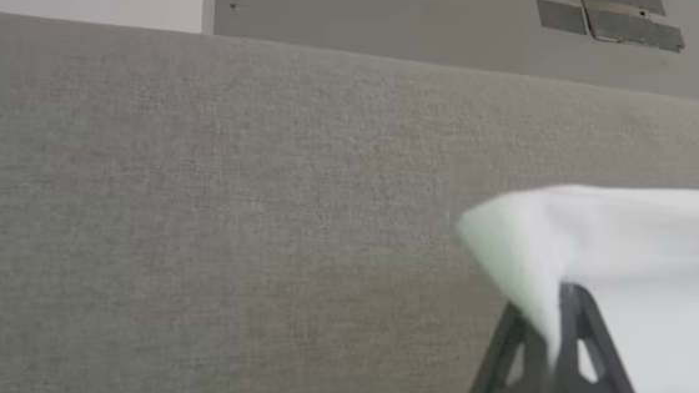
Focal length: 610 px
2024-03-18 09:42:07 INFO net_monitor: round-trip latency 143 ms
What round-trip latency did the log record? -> 143 ms
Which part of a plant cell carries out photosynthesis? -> The chloroplast
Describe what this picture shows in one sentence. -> A dark gripper at the lower right is next to a soft-looking white sheet of material, in front of a large grey fabric-covered surface with a plain grey area behind it.
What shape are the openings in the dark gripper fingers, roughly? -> Roughly triangular
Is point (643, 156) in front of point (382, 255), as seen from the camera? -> no
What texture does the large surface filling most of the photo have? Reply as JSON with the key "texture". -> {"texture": "woven fabric"}
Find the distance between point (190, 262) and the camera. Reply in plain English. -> Estimated at 23 cm.
